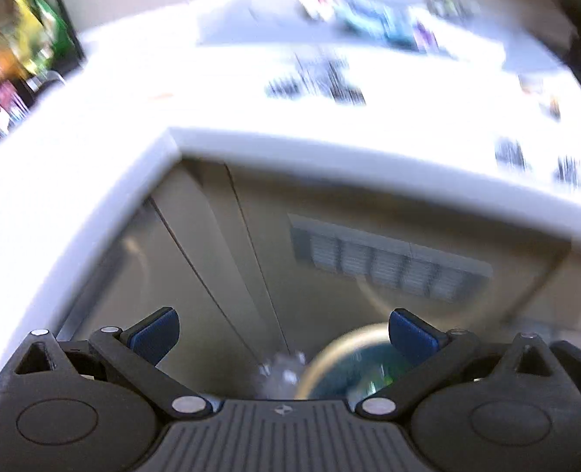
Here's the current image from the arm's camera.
d(the spot at [191, 252], the spot at [494, 231]) (mm): 354
lens-to-round gold-rimmed container near [337, 360] distance (mm): 447
depth reading for the spot at [191, 252] (mm): 406
